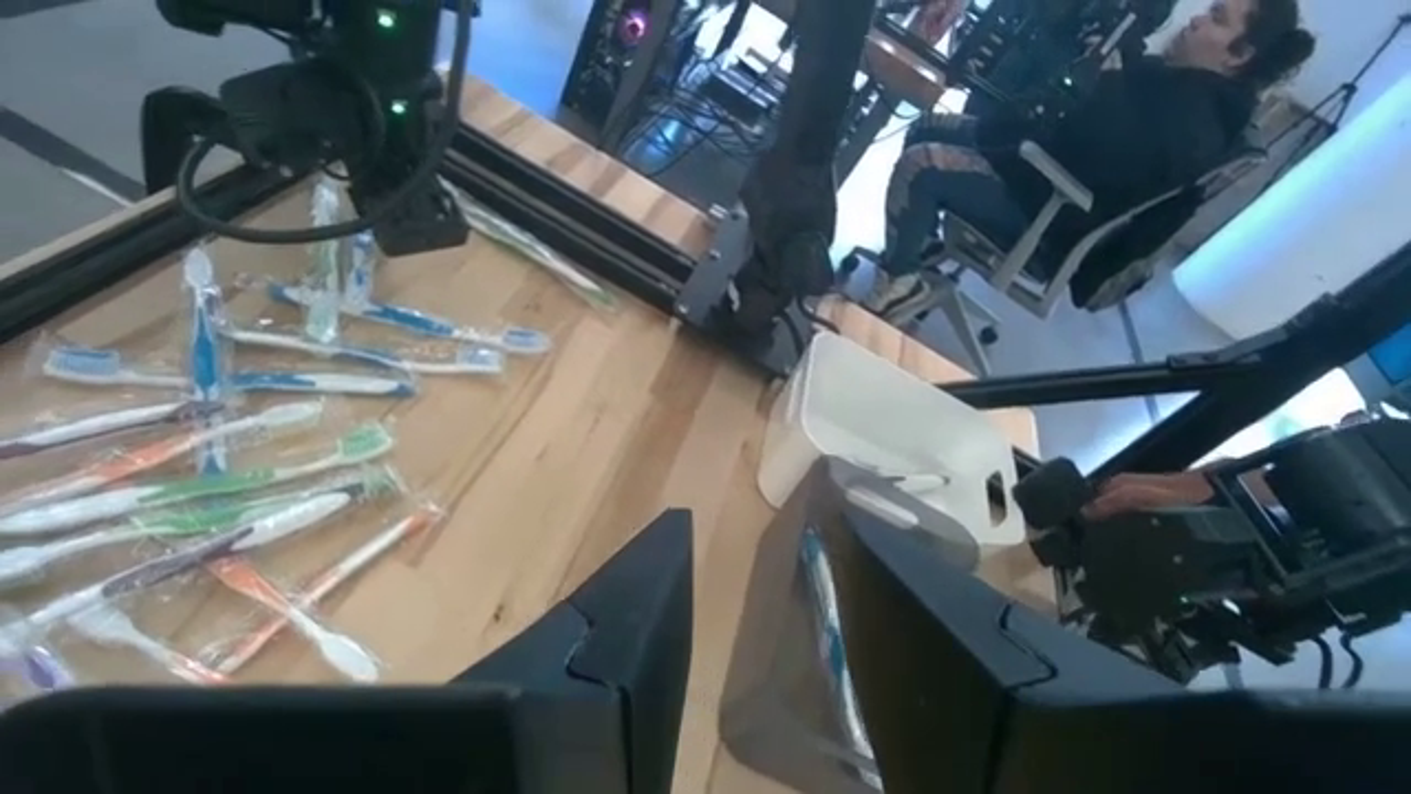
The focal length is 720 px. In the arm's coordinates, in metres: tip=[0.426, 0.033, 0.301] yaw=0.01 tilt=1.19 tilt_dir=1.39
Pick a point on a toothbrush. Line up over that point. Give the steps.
Toothbrush: pixel (364, 442)
Going straight down, the gripper lands: below the picture
Gap right in the picture ≈ -0.108 m
Gap up in the picture ≈ 0.226 m
Picture right, in the arm's axes = (cos(yaw), sin(yaw)) = (cos(0.01), sin(0.01)) = (1.000, 0.010)
Picture up, in the arm's axes = (-sin(yaw), cos(yaw)) = (-0.010, 1.000)
Move = gap right × picture right + gap up × picture up = -0.108 × (1.000, 0.010) + 0.226 × (-0.010, 1.000) = (-0.110, 0.225) m
Goal = tip + move = (0.426, 0.033) + (-0.110, 0.225) = (0.316, 0.258) m
Distance to move = √((-0.110)² + 0.225²) = 0.250 m
Lined up before moving (within 0.02 m)? 0.250 ≥ 0.02, so no
